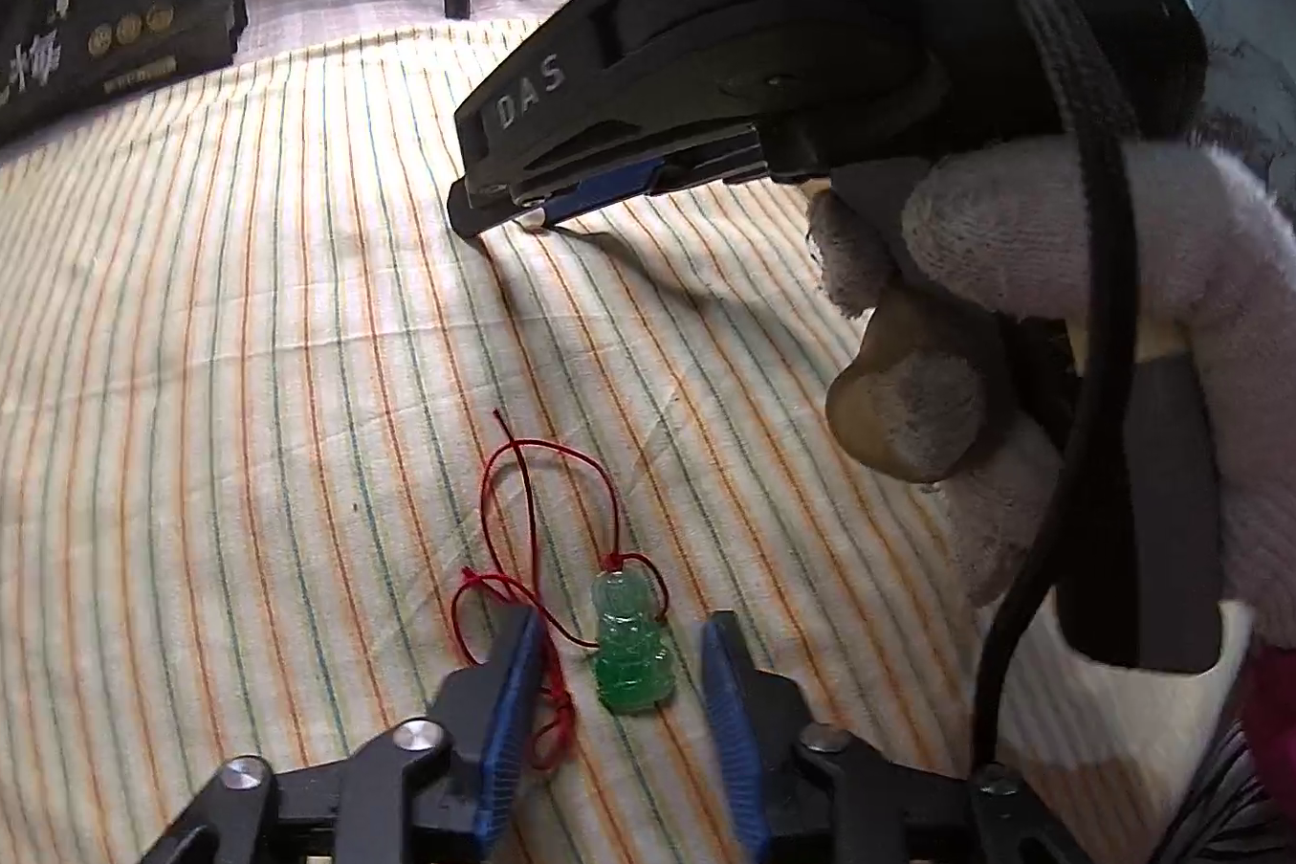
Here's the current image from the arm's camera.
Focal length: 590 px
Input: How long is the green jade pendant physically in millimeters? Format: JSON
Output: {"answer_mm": 32}
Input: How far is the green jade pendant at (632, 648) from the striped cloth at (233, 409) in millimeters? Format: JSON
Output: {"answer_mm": 114}
